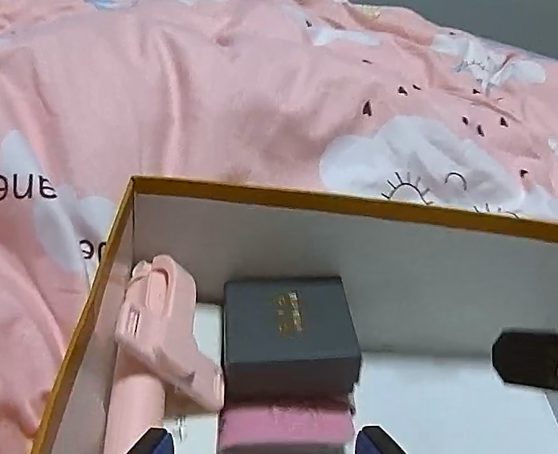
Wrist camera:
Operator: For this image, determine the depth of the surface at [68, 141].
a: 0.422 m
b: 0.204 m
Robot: a
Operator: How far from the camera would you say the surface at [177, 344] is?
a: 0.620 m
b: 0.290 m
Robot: b
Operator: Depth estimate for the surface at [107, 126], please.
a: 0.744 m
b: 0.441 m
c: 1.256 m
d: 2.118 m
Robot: b
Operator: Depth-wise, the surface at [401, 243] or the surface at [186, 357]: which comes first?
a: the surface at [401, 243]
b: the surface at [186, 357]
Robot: b
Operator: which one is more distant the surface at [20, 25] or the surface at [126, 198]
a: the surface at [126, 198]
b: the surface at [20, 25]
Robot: b
